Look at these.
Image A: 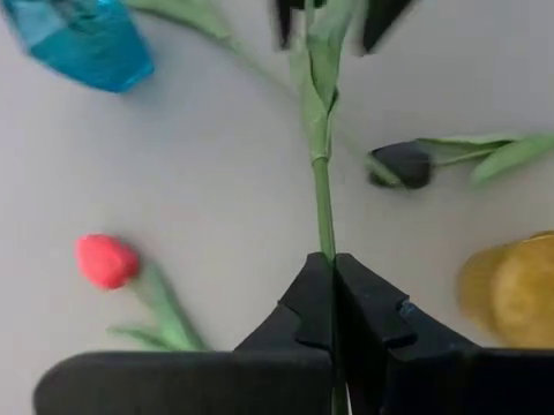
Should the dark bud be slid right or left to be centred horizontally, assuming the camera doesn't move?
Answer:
Left.
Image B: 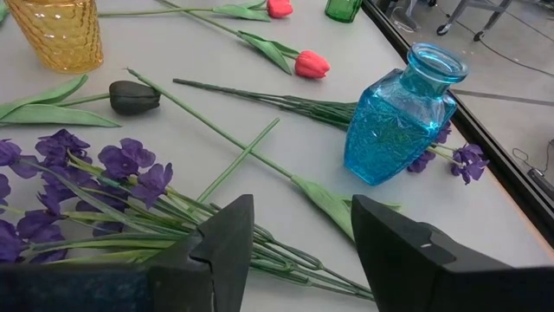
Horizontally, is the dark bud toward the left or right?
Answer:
Left.
